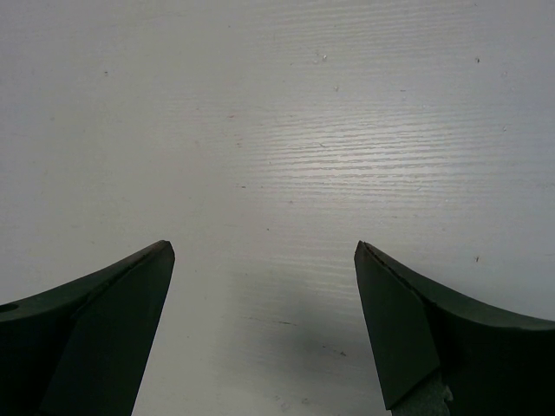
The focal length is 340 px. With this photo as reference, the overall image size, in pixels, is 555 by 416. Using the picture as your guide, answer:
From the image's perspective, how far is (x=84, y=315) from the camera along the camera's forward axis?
0.268 ft

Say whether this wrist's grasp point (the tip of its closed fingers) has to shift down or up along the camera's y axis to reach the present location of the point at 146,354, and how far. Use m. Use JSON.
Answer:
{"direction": "down", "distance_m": 0.034}

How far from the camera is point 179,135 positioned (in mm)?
259

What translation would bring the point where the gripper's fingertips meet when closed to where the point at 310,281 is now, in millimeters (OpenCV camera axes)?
(28, 28, 72)

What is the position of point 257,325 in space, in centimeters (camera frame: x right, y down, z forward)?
(-1.4, 7.7, 23.3)

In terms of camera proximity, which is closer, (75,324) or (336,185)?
(75,324)

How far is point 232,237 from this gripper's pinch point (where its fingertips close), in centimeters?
9.5

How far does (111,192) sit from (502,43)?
0.951ft

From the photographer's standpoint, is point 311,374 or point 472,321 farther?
point 311,374

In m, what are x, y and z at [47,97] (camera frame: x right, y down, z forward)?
(-0.211, -0.106, 0.307)

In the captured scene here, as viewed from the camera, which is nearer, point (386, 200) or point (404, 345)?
point (404, 345)

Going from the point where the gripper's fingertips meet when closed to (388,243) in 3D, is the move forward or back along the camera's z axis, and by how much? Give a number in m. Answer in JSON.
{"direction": "forward", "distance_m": 0.057}

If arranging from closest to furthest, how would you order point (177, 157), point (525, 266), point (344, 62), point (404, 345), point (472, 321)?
point (472, 321), point (404, 345), point (525, 266), point (344, 62), point (177, 157)

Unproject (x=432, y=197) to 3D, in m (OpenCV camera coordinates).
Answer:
(0.091, -0.009, 0.199)

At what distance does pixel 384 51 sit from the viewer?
211 millimetres

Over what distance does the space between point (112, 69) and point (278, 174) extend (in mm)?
176

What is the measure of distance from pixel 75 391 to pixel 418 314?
0.085 m

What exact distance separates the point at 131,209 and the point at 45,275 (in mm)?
112

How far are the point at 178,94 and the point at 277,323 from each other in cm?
18.5

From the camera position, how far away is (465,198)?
7.61 inches

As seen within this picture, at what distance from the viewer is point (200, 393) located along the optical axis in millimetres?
246

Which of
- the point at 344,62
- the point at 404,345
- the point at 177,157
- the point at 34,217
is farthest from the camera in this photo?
the point at 34,217

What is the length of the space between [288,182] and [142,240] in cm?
12.7

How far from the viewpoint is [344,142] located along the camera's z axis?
21.7cm

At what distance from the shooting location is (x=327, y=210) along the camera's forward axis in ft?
0.720

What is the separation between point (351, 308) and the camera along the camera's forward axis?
21.3 centimetres

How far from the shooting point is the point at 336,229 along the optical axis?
21.7cm
